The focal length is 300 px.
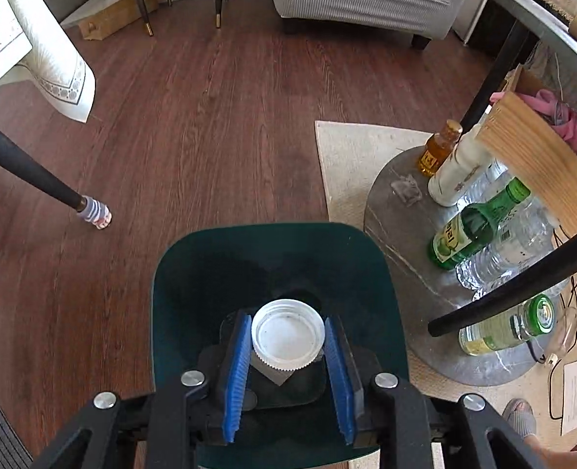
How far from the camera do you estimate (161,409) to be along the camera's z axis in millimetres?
61

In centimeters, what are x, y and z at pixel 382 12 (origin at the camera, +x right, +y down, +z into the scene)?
(33.3, -78.9, 80.7)

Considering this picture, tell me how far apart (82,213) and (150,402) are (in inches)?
22.86

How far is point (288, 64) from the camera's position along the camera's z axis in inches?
33.99

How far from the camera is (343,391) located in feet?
0.252

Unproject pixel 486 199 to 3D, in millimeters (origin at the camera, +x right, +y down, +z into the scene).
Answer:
(296, -55, 375)

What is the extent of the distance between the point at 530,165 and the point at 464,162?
16.4cm

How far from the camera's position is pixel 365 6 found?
78.5cm

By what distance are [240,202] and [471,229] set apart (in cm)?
44.4

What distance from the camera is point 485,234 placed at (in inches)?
13.50

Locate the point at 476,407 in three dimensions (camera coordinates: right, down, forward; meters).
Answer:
(0.051, 0.046, 0.058)

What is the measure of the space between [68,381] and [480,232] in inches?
29.93

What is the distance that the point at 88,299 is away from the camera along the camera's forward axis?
50.1cm

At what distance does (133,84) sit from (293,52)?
0.551 metres

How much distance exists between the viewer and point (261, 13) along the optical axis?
1.062 m

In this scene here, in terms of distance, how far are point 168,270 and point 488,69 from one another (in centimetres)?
163.8

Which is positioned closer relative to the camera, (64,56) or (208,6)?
(64,56)

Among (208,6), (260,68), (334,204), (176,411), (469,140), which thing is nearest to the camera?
(176,411)

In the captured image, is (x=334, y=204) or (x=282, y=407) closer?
(x=282, y=407)

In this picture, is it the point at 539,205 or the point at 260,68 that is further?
the point at 260,68

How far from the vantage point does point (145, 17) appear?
0.881m

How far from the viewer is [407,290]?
0.423 meters

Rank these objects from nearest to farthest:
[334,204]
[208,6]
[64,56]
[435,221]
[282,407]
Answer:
[64,56] < [282,407] < [435,221] < [334,204] < [208,6]
